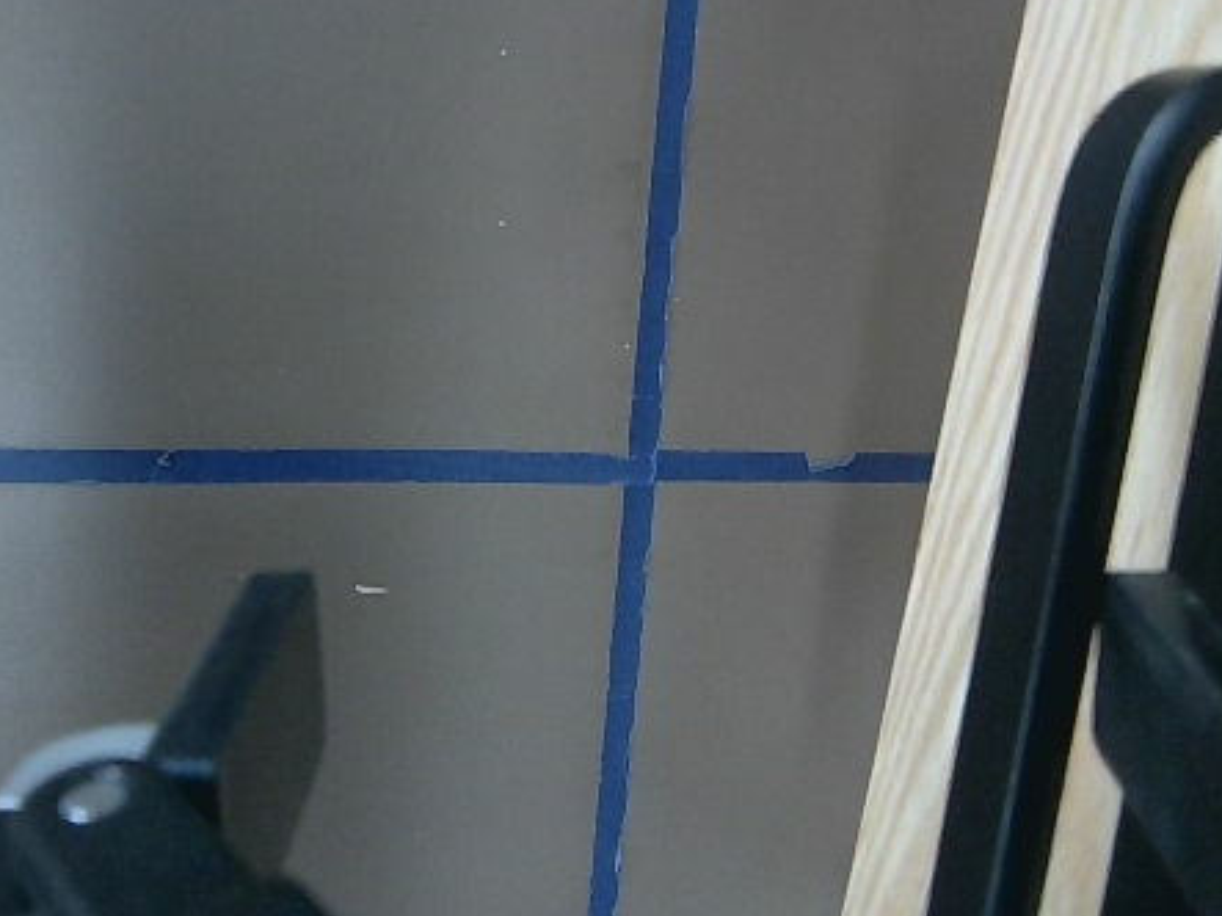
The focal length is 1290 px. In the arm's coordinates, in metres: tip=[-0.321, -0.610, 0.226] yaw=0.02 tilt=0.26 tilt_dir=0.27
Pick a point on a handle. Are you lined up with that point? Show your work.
Handle: at (1085, 547)
Where the gripper would land: (476, 320)
Gap right in the picture ≈ 0.034 m
Gap up in the picture ≈ 0.014 m (measured in the arm's xy plane; from this camera angle, the point appears below the landing spot)
Picture right, in the arm's axes = (cos(yaw), sin(yaw)) = (cos(0.02), sin(0.02)) = (1.000, 0.020)
Picture up, in the arm's axes = (-sin(yaw), cos(yaw)) = (-0.020, 1.000)
Move = gap right * picture right + gap up * picture up = 0.034 * (1.000, 0.020) + 0.014 * (-0.020, 1.000) = (0.034, 0.015) m
New position = tip + move = (-0.321, -0.610) + (0.034, 0.015) = (-0.287, -0.595) m
Length of the move = sqrt(0.034^2 + 0.015^2) = 0.037 m
Lined up (within 0.02 m)? 0.037 >= 0.02, so no
